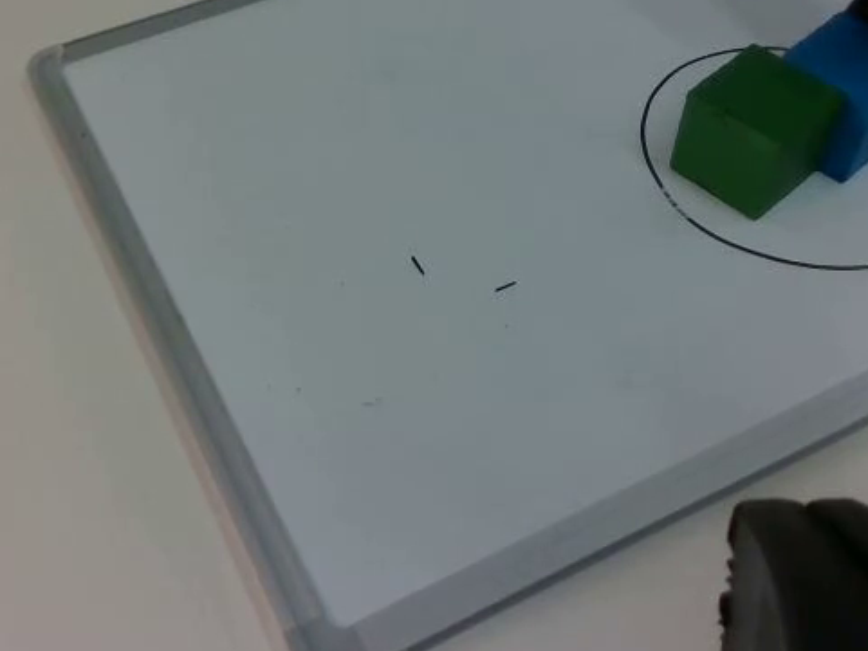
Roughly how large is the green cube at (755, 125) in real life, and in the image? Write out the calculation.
Physical span ≈ 6.7 cm
Endpoints: (716, 197), (790, 64)
Span in the image = √((790 − 716)² + (197 − 64)²) = 152 px
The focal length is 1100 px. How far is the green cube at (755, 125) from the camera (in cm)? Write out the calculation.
Distance from the camera = focal length × physical span ÷ span in the image = 1100 × 6.7 ÷ 152 = 48.5 cm
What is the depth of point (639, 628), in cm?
39.2
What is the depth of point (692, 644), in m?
0.39
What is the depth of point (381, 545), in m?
0.42
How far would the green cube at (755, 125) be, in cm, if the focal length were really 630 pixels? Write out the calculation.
Distance from the camera = focal length × physical span ÷ span in the image = 630 × 6.7 ÷ 152 = 27.8 cm
